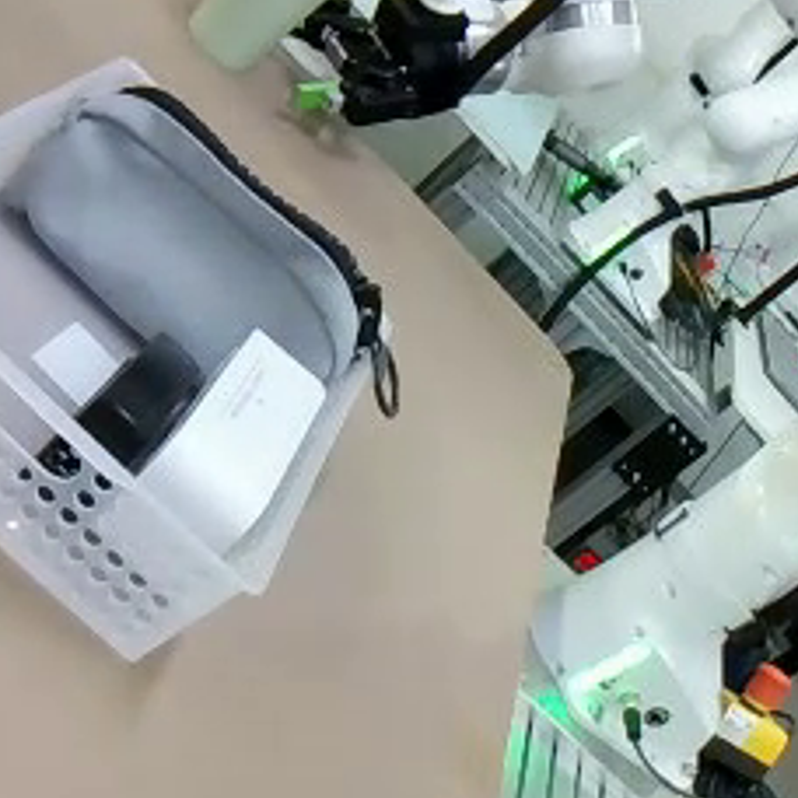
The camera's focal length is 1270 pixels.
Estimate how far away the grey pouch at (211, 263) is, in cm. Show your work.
Real span ≈ 18.8 cm
Edges: (59, 131), (339, 375)
Span in the image = √((339 − 59)² + (375 − 131)²) = 371 px
Depth = focal length × real span ÷ span in the image = 1270 × 18.8 ÷ 371 = 64.4 cm
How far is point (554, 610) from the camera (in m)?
1.096
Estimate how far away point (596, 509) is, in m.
2.410
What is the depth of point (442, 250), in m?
1.087
